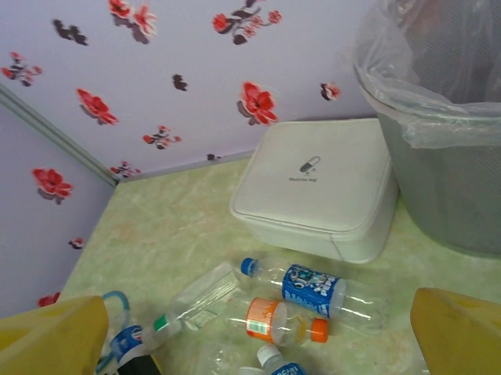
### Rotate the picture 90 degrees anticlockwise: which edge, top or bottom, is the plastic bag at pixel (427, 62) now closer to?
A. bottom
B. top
B. top

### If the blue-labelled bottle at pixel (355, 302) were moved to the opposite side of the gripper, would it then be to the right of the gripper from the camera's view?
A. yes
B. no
B. no

